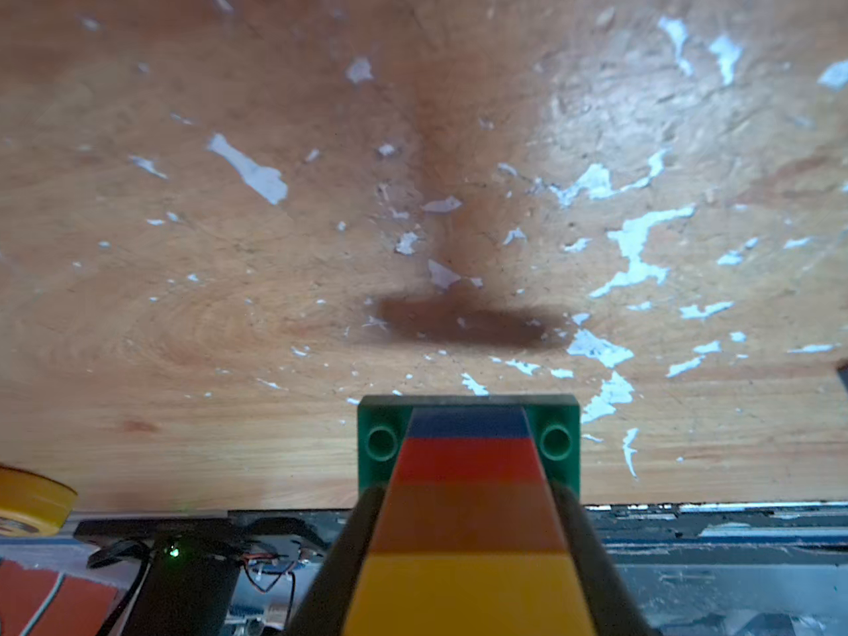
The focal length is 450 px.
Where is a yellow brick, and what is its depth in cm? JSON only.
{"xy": [488, 609], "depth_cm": 6.1}
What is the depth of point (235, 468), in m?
0.242
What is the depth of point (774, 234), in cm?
10.8
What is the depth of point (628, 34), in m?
0.079
